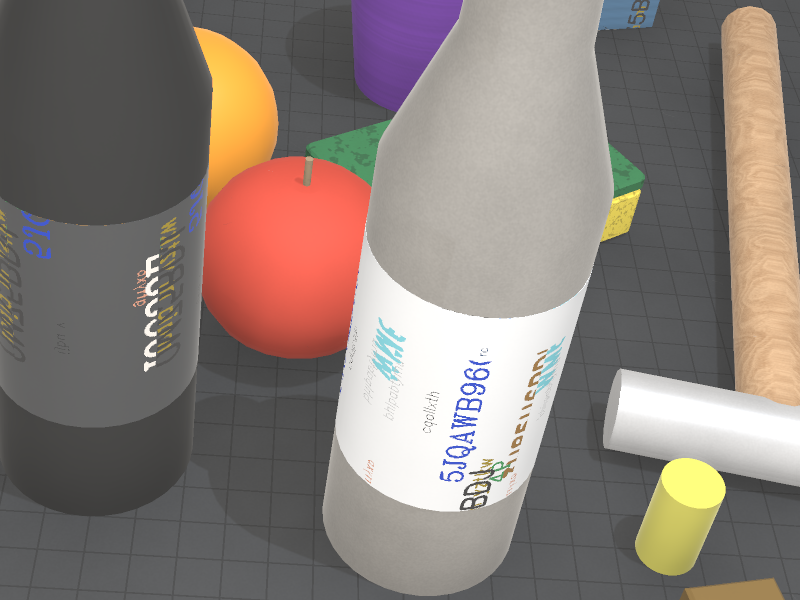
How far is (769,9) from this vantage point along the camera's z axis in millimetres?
721

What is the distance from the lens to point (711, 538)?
46.7 centimetres

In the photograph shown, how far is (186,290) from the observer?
0.400 m

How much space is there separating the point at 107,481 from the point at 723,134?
12.98 inches

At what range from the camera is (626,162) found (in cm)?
56.1

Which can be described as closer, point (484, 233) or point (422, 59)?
point (484, 233)

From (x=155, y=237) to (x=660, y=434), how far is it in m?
0.186

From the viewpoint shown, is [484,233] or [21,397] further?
[21,397]

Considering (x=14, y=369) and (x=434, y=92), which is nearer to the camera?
(x=434, y=92)

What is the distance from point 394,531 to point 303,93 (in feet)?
0.831

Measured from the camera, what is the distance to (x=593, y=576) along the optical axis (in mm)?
449

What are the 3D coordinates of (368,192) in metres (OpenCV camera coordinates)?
(-0.010, -0.035, 0.480)

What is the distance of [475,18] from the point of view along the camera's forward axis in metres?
0.326

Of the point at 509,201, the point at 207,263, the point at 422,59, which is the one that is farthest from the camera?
the point at 422,59

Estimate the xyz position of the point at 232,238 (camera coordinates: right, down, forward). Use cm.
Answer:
(-5.3, -1.9, 46.3)

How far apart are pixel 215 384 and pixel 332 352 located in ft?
0.133

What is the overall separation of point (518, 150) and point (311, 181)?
0.486ft

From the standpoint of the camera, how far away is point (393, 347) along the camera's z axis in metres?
0.376

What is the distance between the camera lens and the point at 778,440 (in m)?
0.471

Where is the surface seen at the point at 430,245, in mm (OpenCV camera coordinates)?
(7, -13, 349)

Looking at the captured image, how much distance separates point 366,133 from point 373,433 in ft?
0.599

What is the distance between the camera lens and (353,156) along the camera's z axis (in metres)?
0.541

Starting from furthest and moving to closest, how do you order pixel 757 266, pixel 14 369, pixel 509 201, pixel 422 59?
1. pixel 422 59
2. pixel 757 266
3. pixel 14 369
4. pixel 509 201
